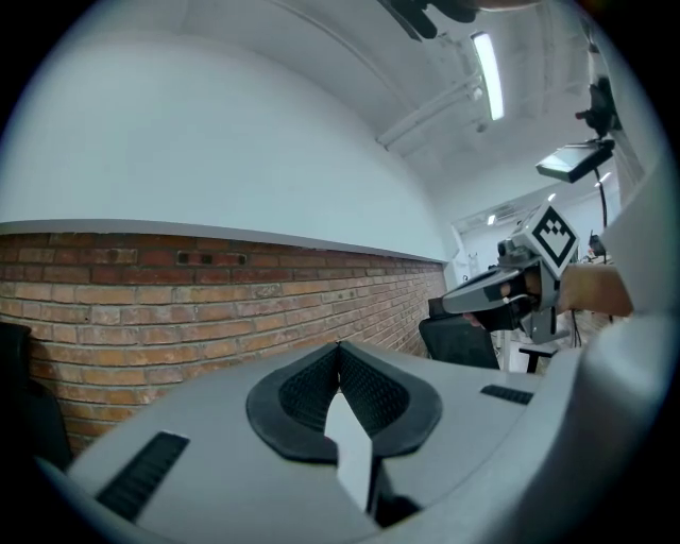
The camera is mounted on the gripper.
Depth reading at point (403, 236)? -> It's 1.168 metres away.
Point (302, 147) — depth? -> Estimated at 0.641 metres.
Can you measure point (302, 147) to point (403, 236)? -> About 0.911 metres apart.
